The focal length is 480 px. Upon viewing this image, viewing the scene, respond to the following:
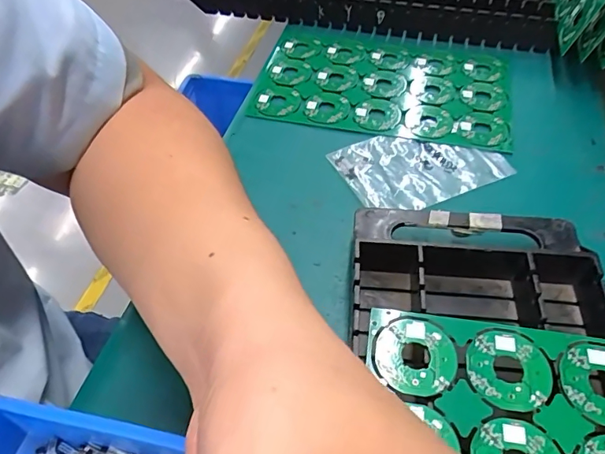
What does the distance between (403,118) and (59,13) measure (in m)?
0.26

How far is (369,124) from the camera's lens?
398mm

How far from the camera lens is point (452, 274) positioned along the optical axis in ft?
0.97

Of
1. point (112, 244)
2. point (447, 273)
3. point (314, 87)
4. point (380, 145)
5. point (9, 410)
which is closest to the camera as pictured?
point (9, 410)

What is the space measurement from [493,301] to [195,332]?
19.7 cm

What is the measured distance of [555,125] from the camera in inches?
15.03

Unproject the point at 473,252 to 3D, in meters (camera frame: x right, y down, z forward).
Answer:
(0.100, 0.015, 0.279)

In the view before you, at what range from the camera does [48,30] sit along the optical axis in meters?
0.24

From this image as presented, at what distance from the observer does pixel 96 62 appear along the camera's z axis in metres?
0.27

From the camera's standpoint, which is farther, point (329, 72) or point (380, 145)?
point (329, 72)

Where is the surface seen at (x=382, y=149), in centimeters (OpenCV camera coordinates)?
(6.3, -6.1, 37.6)

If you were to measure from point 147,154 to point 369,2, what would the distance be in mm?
314

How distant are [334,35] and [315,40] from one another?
0.02 metres

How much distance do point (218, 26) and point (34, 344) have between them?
8.595ft

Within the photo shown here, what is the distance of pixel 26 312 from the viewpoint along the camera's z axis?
1.075ft

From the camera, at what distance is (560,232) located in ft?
0.98

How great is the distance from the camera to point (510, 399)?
0.22m

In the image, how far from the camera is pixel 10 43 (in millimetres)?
229

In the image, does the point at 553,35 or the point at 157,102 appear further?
the point at 553,35

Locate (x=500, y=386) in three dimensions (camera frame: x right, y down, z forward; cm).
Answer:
(9.3, 7.5, 22.3)

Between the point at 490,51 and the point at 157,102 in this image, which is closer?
the point at 157,102

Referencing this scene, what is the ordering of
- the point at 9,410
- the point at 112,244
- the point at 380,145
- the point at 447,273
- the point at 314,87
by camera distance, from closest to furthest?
the point at 9,410 < the point at 112,244 < the point at 447,273 < the point at 380,145 < the point at 314,87
